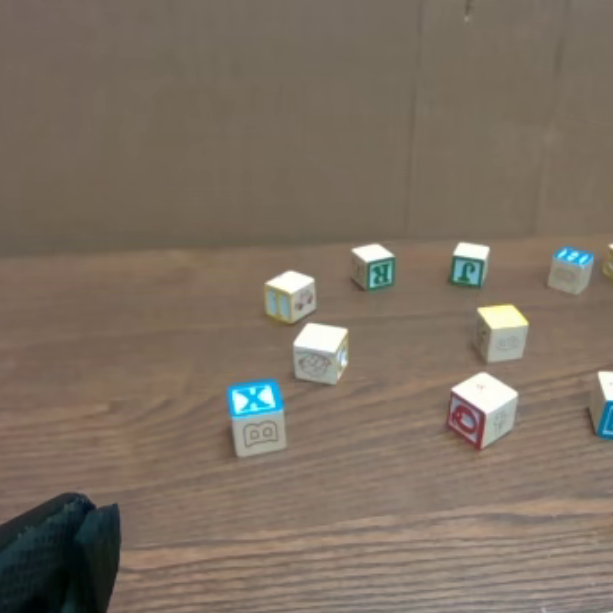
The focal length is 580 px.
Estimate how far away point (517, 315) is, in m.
0.43
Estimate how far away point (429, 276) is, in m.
0.56
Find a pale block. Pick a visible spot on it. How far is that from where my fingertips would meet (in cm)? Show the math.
Where the fingertips would meet: pixel (375, 528), depth: about 9.5 cm
Pale block: pixel (320, 342), depth: about 39.4 cm
Ahead = object depth - fingertip depth = 39.4 - 9.5 = 29.9 cm
Right of the fingertips: about -4.0 cm
Down from the fingertips: about -2.1 cm
Straight-line distance = sqrt(ahead^2 + right^2 + down^2) = sqrt(29.9^2 + (-4.0)^2 + (-2.1)^2) = 30.2 cm
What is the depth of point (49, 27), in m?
0.49
